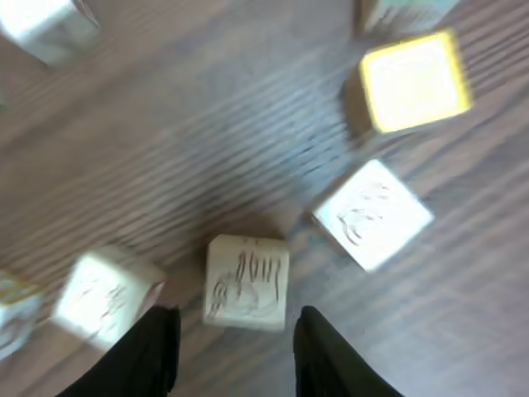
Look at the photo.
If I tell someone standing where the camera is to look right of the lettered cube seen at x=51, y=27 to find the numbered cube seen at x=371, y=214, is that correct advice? Yes
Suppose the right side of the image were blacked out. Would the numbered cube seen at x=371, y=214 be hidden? Yes
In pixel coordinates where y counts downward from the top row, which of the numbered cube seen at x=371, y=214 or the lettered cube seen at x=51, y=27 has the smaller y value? The lettered cube
